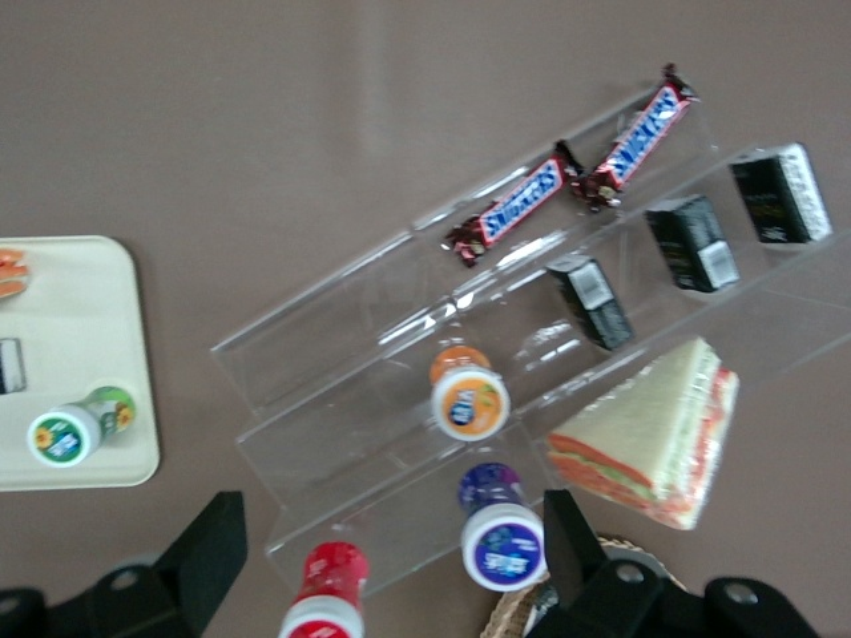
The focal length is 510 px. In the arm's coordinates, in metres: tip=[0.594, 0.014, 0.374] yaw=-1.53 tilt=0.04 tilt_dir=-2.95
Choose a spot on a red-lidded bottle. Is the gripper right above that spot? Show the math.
Red-lidded bottle: at (326, 593)
Spot straight below the gripper: (421, 309)
Offset right in the picture ≈ -0.066 m
Offset up in the picture ≈ -0.166 m
Picture right, in the arm's axes = (cos(yaw), sin(yaw)) = (cos(-1.53), sin(-1.53)) = (0.041, -0.999)
Picture up, in the arm's axes = (-sin(yaw), cos(yaw)) = (0.999, 0.041)
Move = offset right × picture right + offset up × picture up = -0.066 × (0.041, -0.999) + (-0.166) × (0.999, 0.041) = (-0.169, 0.059) m
Goal = tip + move = (0.594, 0.014) + (-0.169, 0.059) = (0.425, 0.073) m
Length of the move = √((-0.169)² + 0.059²) = 0.179 m
Lined up (within 0.02 m)? 0.179 ≥ 0.02, so no
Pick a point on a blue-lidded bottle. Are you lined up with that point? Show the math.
Blue-lidded bottle: at (503, 538)
Spot straight below the gripper: (421, 309)
Offset right in the picture ≈ 0.053 m
Offset up in the picture ≈ -0.114 m
Picture right, in the arm's axes = (cos(yaw), sin(yaw)) = (cos(-1.53), sin(-1.53)) = (0.041, -0.999)
Picture up, in the arm's axes = (-sin(yaw), cos(yaw)) = (0.999, 0.041)
Move = offset right × picture right + offset up × picture up = 0.053 × (0.041, -0.999) + (-0.114) × (0.999, 0.041) = (-0.112, -0.058) m
Goal = tip + move = (0.594, 0.014) + (-0.112, -0.058) = (0.482, -0.044) m
Length of the move = √((-0.112)² + (-0.058)²) = 0.126 m
Lined up (within 0.02 m)? 0.126 ≥ 0.02, so no
